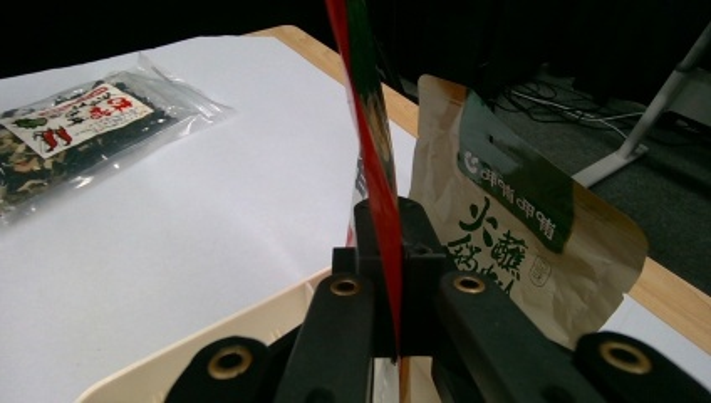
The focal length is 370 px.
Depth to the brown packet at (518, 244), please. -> That's 6.9 inches.
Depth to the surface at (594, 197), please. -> That's 5.1 inches.
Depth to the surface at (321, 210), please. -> That's 13.8 inches.
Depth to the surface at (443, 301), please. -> That's 2.8 inches.
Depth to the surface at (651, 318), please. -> That's 11.0 inches.
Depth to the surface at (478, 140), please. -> That's 6.9 inches.
